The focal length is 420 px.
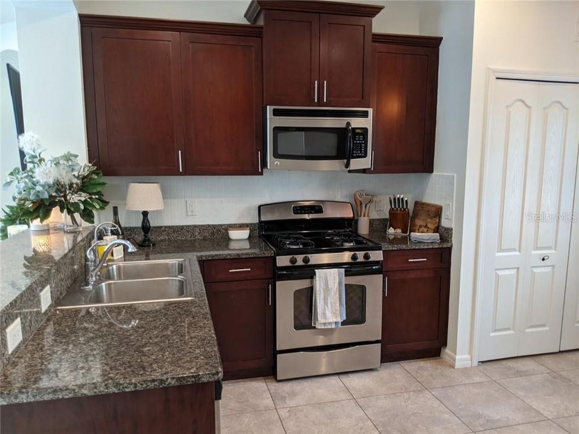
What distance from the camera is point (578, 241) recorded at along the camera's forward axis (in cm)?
327

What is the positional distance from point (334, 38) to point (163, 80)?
120cm

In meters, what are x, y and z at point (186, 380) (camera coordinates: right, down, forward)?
(-0.29, 0.46, 1.18)

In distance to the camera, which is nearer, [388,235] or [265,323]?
[265,323]

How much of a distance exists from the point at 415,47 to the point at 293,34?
0.97 m

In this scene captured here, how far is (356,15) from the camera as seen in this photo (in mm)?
2955

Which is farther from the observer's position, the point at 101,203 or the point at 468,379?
the point at 468,379

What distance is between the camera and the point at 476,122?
2.91 meters

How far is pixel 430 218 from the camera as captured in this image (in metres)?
3.29

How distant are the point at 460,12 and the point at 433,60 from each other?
0.37m

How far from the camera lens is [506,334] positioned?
3.21 metres

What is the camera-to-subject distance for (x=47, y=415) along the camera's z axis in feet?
3.75

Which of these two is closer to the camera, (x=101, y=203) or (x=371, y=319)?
(x=101, y=203)

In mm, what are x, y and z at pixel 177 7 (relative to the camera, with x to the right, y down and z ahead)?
(-810, -1510, 3049)

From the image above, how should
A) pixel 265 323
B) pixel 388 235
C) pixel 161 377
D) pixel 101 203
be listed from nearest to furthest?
pixel 161 377 → pixel 101 203 → pixel 265 323 → pixel 388 235

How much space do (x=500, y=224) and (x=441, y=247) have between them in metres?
0.45

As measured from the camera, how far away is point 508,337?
3219 millimetres

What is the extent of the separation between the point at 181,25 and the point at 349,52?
3.80 ft

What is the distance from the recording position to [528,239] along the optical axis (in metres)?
3.15

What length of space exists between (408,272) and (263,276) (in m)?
1.08

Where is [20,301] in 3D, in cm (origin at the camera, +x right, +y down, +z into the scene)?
(-86, 27, 135)

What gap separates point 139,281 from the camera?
2145 millimetres

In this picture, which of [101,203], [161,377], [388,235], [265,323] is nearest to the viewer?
[161,377]
